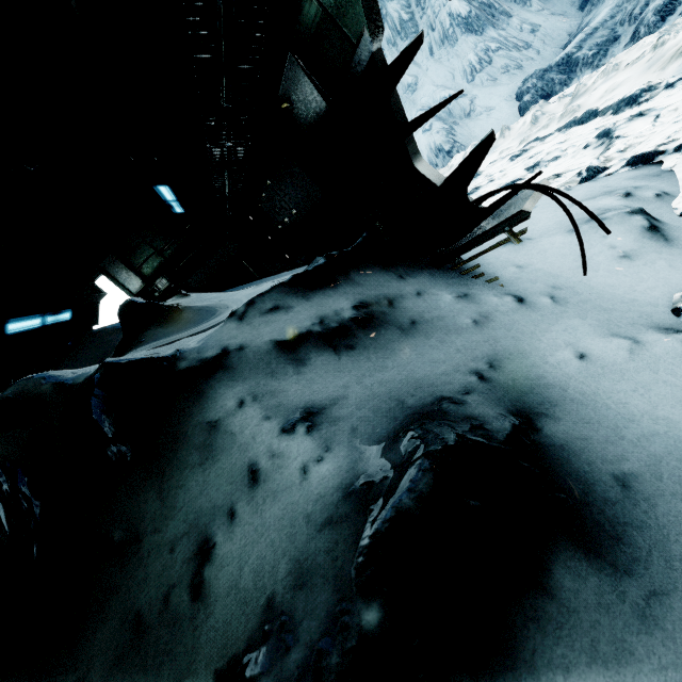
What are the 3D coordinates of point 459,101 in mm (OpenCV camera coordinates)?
(6288, -12661, 18047)

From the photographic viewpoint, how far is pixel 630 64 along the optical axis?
9.35m

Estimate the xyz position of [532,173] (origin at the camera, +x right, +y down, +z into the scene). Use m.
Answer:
(4.15, -3.64, 7.40)

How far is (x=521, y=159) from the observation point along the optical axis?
8.66 m

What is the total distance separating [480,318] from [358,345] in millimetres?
791

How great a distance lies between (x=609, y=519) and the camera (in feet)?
3.40

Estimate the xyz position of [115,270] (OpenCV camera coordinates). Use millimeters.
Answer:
(-3439, -1081, 5203)

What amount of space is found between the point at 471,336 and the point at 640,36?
59.3 ft

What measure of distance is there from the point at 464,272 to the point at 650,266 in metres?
1.24

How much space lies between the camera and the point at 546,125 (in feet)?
34.5

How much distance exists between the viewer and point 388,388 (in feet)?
5.04

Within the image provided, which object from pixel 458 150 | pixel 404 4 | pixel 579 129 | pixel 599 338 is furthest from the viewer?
pixel 404 4

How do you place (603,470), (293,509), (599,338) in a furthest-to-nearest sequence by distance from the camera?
(599,338) → (603,470) → (293,509)

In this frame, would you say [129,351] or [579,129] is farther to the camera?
[579,129]

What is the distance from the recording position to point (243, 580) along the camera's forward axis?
3.22 ft

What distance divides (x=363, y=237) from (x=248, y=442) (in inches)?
63.1

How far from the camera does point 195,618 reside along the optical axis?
1.00m

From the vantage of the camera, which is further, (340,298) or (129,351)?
(129,351)

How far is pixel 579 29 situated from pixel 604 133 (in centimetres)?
1766

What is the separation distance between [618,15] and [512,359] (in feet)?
68.6

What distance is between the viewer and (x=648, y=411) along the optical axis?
1474 mm

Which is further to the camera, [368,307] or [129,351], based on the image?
[129,351]

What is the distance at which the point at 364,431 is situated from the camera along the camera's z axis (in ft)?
4.07
